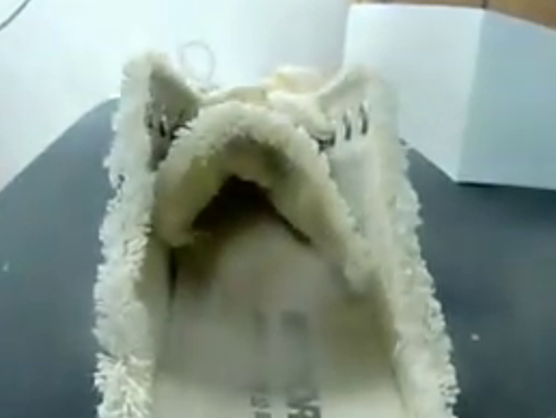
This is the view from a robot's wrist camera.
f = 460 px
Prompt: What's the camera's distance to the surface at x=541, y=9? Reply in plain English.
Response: 128.0 cm, roughly.

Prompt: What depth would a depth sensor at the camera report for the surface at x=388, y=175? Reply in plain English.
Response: Estimated at 11.1 cm.

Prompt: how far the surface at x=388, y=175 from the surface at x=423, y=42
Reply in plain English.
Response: Estimated: 34.0 cm.

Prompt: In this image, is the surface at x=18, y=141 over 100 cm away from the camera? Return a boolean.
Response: true

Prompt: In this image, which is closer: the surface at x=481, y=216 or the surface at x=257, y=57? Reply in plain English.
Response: Should be the surface at x=481, y=216.

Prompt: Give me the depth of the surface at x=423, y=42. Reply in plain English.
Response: The camera is 39.6 cm from the surface at x=423, y=42.

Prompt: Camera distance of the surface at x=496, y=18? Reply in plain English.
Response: Roughly 29.4 cm from the viewpoint.

